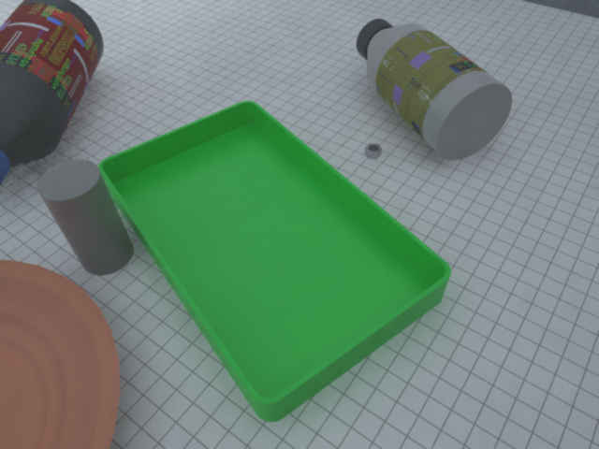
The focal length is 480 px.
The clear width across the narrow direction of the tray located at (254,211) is 4.1 inches.
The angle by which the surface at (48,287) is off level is 21°.
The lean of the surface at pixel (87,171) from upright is 90°.
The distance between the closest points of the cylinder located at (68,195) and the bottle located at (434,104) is 7.2 inches.
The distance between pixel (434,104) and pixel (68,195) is 7.9 inches.
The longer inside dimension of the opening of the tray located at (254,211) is 7.0 inches.
